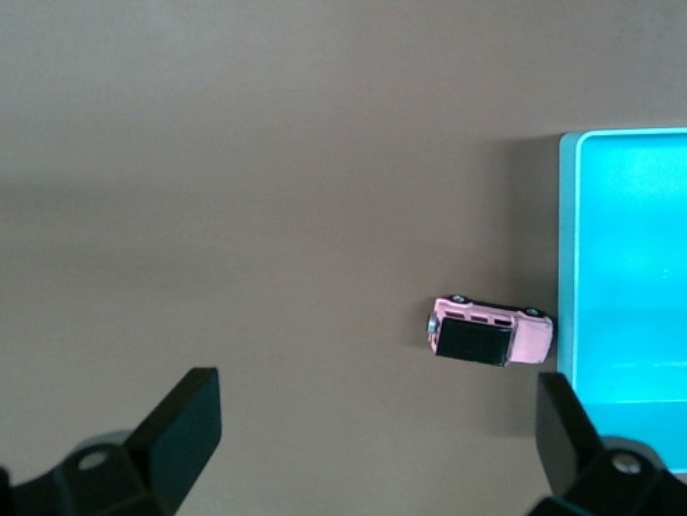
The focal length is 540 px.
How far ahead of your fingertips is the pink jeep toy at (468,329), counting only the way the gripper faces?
356 mm.

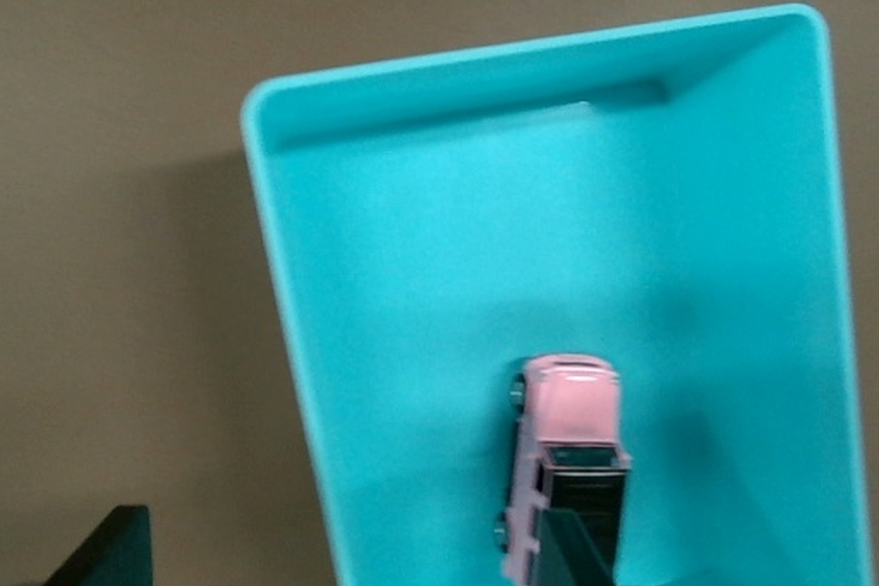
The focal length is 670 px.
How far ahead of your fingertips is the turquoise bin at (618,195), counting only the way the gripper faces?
191 mm.

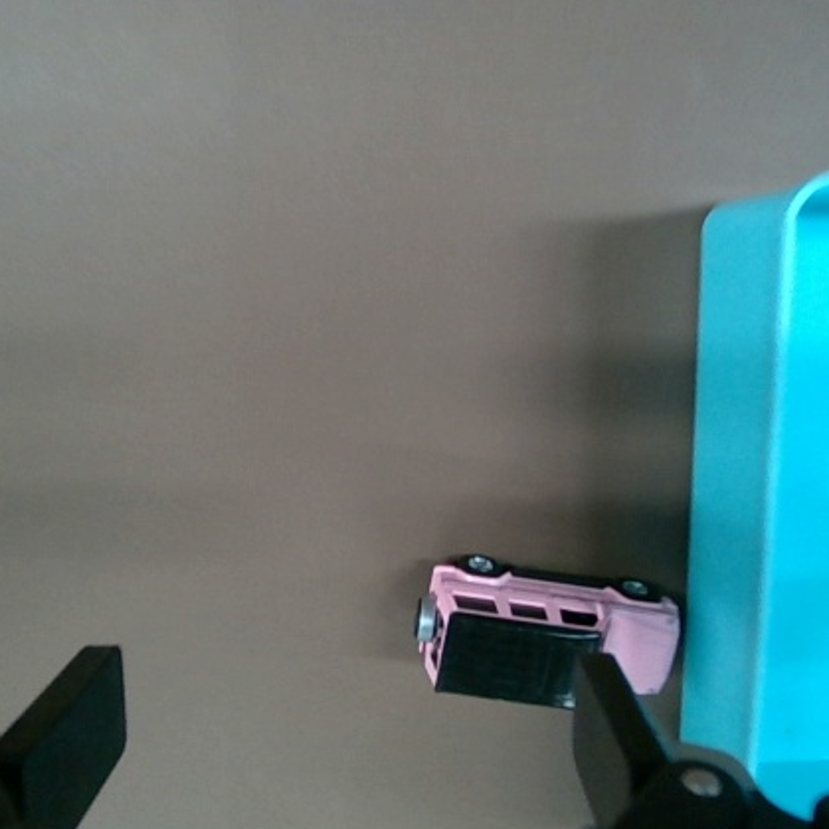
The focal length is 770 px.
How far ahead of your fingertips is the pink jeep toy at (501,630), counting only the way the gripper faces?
143 mm.

